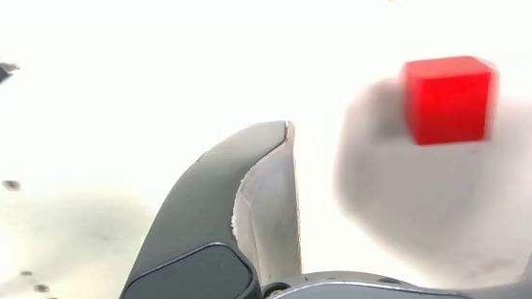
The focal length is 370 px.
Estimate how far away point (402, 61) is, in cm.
22.9
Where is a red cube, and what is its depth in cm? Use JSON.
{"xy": [451, 104], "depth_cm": 19.8}
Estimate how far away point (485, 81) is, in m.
0.191
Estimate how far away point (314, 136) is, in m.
0.257
